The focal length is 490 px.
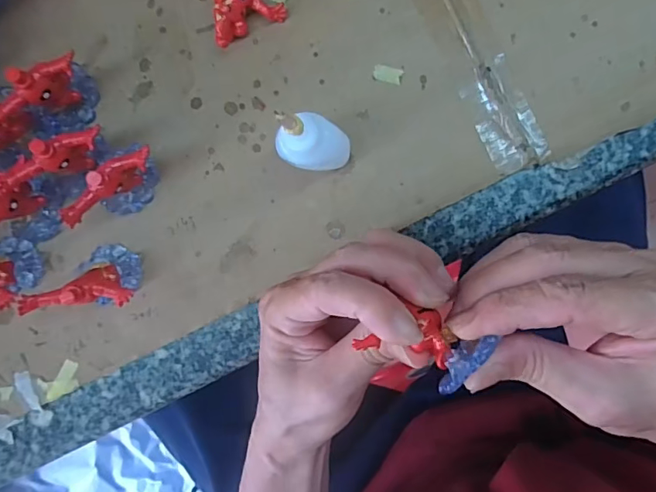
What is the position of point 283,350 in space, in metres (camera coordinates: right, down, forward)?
(-0.020, 0.046, 0.218)

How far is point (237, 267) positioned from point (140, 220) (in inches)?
2.40

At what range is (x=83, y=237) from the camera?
285mm

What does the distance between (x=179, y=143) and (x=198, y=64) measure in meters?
0.045

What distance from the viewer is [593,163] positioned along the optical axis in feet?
0.847

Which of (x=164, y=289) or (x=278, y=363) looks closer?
(x=278, y=363)

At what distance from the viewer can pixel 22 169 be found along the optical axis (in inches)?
9.48

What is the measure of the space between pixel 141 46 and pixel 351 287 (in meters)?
0.195

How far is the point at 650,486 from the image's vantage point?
9.20 inches

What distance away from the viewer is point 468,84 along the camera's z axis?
258 mm

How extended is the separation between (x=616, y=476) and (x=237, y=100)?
0.279 metres

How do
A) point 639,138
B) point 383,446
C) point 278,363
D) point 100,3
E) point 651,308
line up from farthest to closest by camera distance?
point 383,446 > point 100,3 > point 639,138 > point 278,363 > point 651,308

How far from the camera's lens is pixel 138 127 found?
27.9cm

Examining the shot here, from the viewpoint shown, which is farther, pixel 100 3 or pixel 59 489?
pixel 59 489

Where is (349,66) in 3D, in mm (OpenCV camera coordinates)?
(12, -96, 264)

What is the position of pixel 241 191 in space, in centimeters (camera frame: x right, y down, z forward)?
(-4.8, -3.0, 27.5)

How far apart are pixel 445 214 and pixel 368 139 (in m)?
0.059

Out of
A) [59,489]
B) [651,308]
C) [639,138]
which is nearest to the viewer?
[651,308]

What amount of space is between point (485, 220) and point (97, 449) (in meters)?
0.902

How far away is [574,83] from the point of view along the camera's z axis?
9.97 inches

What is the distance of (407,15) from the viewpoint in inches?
10.22

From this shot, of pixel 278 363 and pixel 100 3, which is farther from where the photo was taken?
pixel 100 3

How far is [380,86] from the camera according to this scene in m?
0.263
